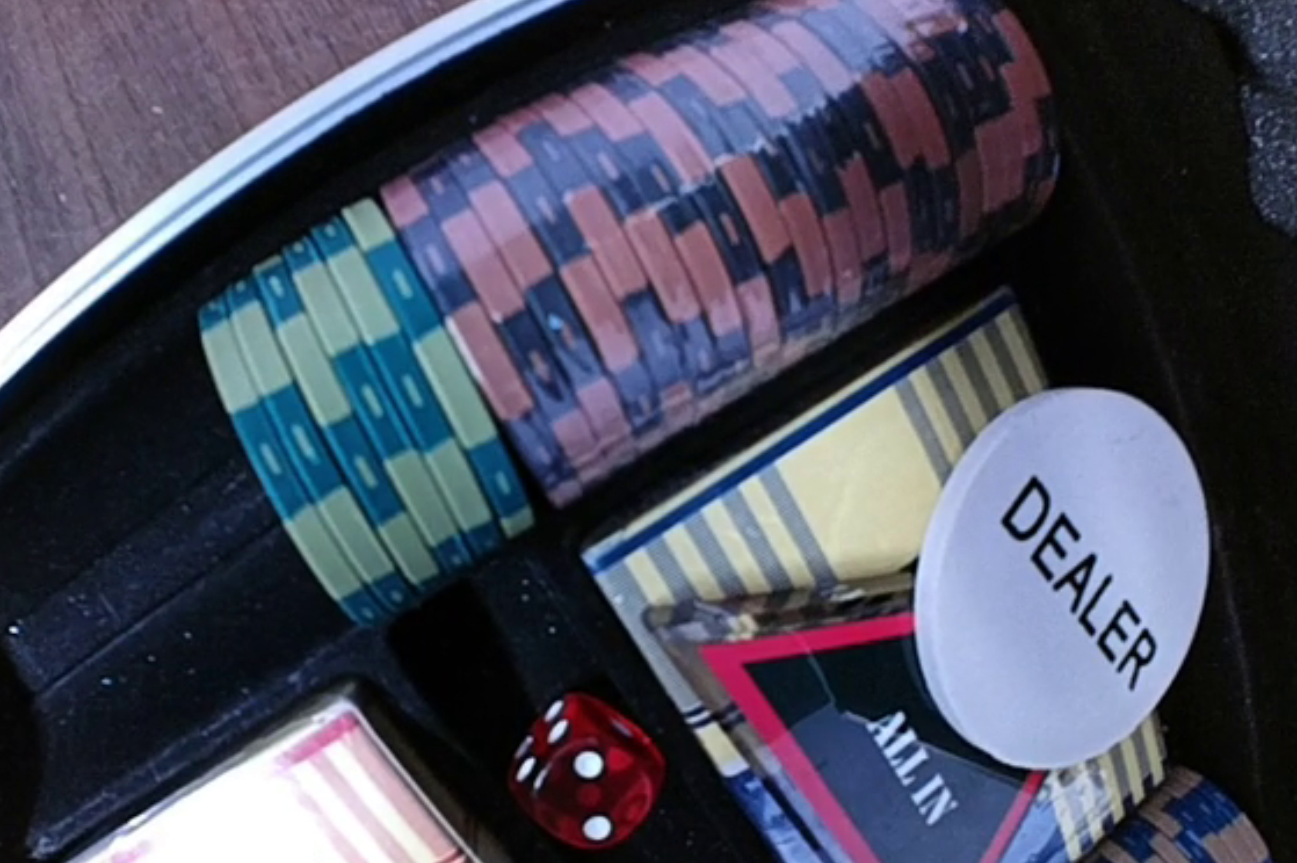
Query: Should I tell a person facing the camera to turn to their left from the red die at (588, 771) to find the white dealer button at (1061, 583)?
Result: yes
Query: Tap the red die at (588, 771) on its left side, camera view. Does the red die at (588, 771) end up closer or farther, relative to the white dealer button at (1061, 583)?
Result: closer
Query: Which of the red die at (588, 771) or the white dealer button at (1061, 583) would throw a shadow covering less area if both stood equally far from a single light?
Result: the red die
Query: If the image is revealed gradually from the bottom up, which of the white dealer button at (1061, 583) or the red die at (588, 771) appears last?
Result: the white dealer button
